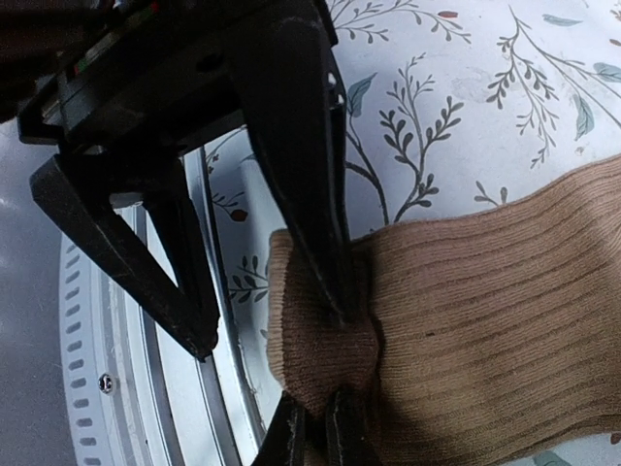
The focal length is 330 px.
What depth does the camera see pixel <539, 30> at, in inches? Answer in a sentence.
Relative to the camera, pixel <539, 30> sits at a depth of 4.9 inches.
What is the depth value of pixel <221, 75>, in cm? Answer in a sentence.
Pixel <221, 75> is at a depth of 7.4 centimeters.
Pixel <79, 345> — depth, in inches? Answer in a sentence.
From the viewpoint of this photo, pixel <79, 345> is 5.8 inches away.
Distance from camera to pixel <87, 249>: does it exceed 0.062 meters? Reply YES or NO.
YES
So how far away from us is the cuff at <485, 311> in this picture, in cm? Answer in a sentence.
The cuff at <485, 311> is at a depth of 8.8 centimeters.
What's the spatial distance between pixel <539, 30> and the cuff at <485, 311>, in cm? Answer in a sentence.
Pixel <539, 30> and the cuff at <485, 311> sit about 15.2 centimeters from each other.
